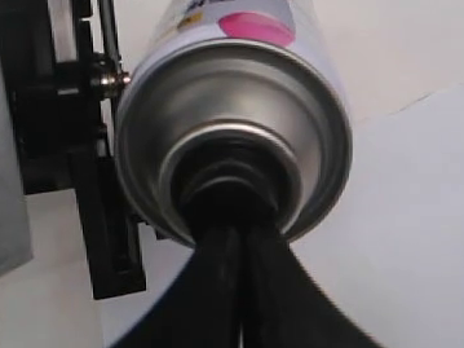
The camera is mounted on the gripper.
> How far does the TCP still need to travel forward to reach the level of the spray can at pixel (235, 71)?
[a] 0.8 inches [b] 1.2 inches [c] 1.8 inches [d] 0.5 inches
c
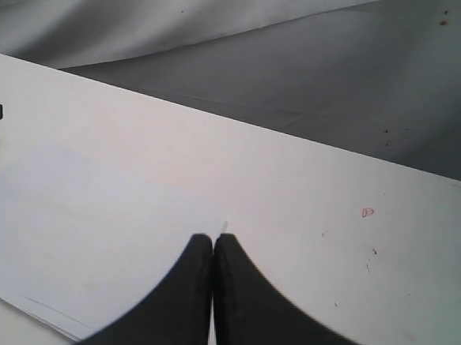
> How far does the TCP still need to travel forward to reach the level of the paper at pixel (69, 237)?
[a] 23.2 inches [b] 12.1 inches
b
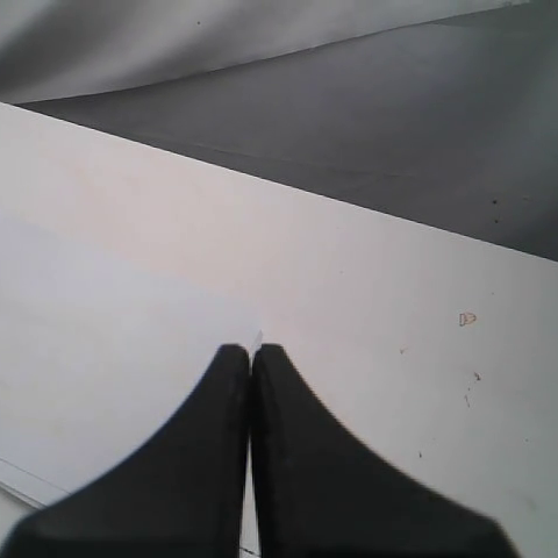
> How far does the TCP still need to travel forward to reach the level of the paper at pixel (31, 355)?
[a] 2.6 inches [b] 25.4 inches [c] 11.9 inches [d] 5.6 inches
c
